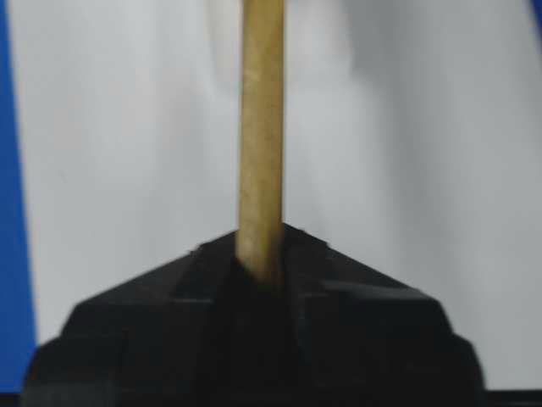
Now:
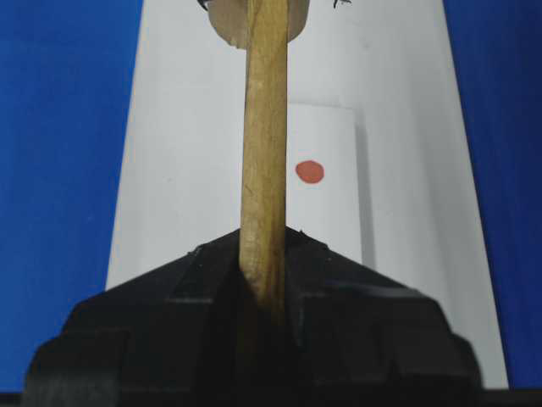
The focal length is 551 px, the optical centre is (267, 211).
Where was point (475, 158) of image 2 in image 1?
out of view
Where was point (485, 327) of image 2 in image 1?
out of view
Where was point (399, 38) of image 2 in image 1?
out of view
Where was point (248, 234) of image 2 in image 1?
moved
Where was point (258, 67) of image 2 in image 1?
moved
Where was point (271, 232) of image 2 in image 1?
moved
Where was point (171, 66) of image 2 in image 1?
out of view
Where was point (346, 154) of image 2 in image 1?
out of view
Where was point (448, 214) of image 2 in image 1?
out of view
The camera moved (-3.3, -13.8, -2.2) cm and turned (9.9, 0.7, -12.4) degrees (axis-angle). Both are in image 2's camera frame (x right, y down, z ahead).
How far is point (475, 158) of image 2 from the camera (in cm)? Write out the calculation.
Same point in image 1: out of view, so can't triangulate
Depth ≈ 36.8 cm
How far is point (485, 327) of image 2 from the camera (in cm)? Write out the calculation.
Same point in image 1: out of view, so can't triangulate
Depth ≈ 31.9 cm
